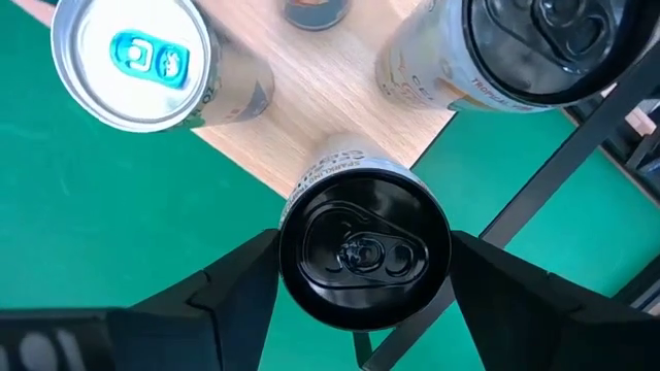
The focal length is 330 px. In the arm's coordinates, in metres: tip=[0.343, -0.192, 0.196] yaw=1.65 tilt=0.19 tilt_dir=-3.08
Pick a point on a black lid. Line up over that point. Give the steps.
Black lid: at (365, 248)
Spot straight below the gripper: (364, 244)
Offset right in the image ≈ -0.001 m
Offset up in the image ≈ 0.002 m
Image right, in the arm's axes = (cos(yaw), sin(yaw)) = (cos(1.65), sin(1.65)) = (-0.079, 0.997)
Image up, in the arm's axes = (-sin(yaw), cos(yaw)) = (-0.997, -0.079)
Move = offset right × image right + offset up × image up = -0.001 × (-0.079, 0.997) + 0.002 × (-0.997, -0.079) = (-0.002, -0.001) m
Target = tip + move = (0.343, -0.192) + (-0.002, -0.001) = (0.341, -0.193) m
Length of the move = √((-0.002)² + (-0.001)²) = 0.002 m
Lined up before moving (within 0.02 m)? 0.002 < 0.02, so yes
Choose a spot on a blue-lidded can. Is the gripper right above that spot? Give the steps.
Blue-lidded can: at (312, 14)
Spot straight below the gripper: (364, 244)
Offset right in the image ≈ -0.023 m
Offset up in the image ≈ 0.112 m
Image right, in the arm's axes = (cos(yaw), sin(yaw)) = (cos(1.65), sin(1.65)) = (-0.079, 0.997)
Image up, in the arm's axes = (-sin(yaw), cos(yaw)) = (-0.997, -0.079)
Move = offset right × image right + offset up × image up = -0.023 × (-0.079, 0.997) + 0.112 × (-0.997, -0.079) = (-0.110, -0.032) m
Target = tip + move = (0.343, -0.192) + (-0.110, -0.032) = (0.233, -0.224) m
Length of the move = √((-0.110)² + (-0.032)²) = 0.115 m
Lined up (within 0.02 m)? 0.115 ≥ 0.02, so no
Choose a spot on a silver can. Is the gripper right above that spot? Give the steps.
Silver can: at (157, 71)
Spot straight below the gripper: (364, 244)
Offset right in the image ≈ -0.070 m
Offset up in the image ≈ 0.057 m
Image right, in the arm's axes = (cos(yaw), sin(yaw)) = (cos(1.65), sin(1.65)) = (-0.079, 0.997)
Image up, in the arm's axes = (-sin(yaw), cos(yaw)) = (-0.997, -0.079)
Move = offset right × image right + offset up × image up = -0.070 × (-0.079, 0.997) + 0.057 × (-0.997, -0.079) = (-0.051, -0.074) m
Target = tip + move = (0.343, -0.192) + (-0.051, -0.074) = (0.292, -0.266) m
Length of the move = √((-0.051)² + (-0.074)²) = 0.090 m
Lined up (within 0.02 m)? 0.090 ≥ 0.02, so no
